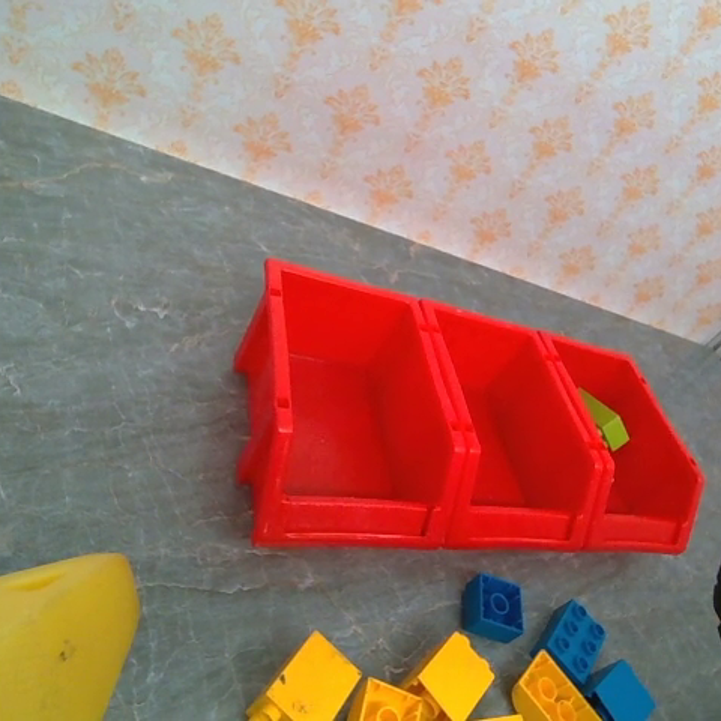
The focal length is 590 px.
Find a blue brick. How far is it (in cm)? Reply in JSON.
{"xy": [613, 690], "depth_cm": 35.7}
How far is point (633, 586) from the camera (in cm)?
47.4
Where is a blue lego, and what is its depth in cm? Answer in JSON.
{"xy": [490, 600], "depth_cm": 36.8}
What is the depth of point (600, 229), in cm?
76.1
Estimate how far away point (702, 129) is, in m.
0.68
